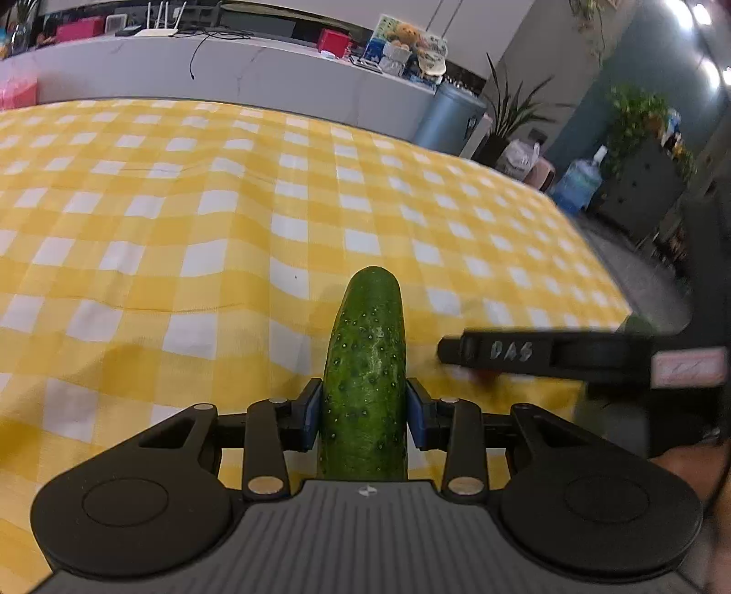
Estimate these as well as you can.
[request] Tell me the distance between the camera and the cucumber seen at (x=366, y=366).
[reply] roughly 14 centimeters
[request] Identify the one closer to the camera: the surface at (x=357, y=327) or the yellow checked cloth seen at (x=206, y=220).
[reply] the surface at (x=357, y=327)
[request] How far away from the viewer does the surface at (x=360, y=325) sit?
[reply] roughly 15 centimeters
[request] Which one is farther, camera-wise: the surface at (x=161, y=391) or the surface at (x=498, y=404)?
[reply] the surface at (x=498, y=404)
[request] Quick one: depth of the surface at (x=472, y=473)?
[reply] roughly 6 centimeters
